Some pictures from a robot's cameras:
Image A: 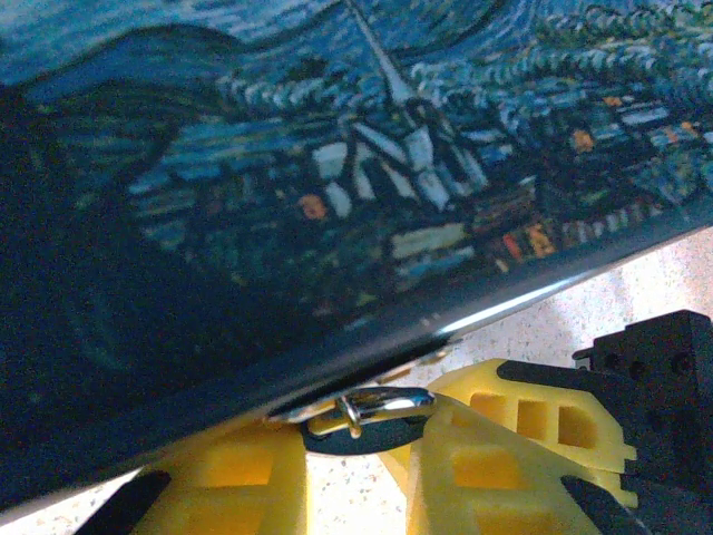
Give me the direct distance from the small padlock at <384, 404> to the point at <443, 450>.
~13 millimeters

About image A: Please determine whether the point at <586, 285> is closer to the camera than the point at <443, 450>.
nope

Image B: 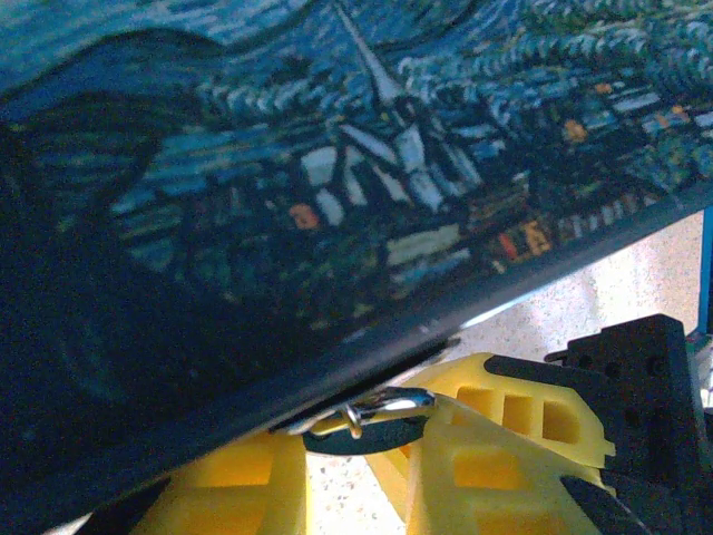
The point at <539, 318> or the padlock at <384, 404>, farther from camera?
the point at <539, 318>

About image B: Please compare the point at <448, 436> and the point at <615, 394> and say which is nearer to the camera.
the point at <448, 436>

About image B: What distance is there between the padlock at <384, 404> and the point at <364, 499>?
~183 millimeters

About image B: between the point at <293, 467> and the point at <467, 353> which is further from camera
the point at <467, 353>

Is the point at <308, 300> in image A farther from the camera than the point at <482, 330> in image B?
nope

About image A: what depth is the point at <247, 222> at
~63 millimeters

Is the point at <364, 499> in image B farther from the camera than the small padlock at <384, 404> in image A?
yep

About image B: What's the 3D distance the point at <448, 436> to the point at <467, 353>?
~200 millimeters

